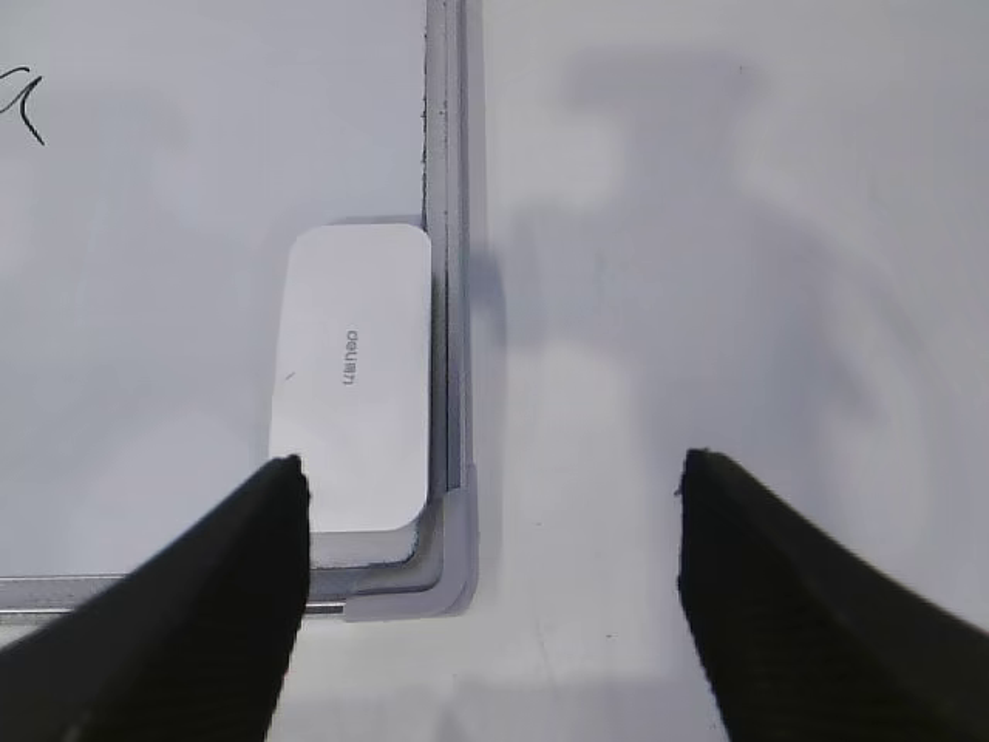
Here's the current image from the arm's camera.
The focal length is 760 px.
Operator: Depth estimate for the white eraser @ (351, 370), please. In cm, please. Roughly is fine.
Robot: 30 cm
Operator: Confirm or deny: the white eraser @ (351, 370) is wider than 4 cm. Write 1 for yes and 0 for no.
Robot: 1
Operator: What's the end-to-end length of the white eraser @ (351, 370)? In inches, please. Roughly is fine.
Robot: 5 in
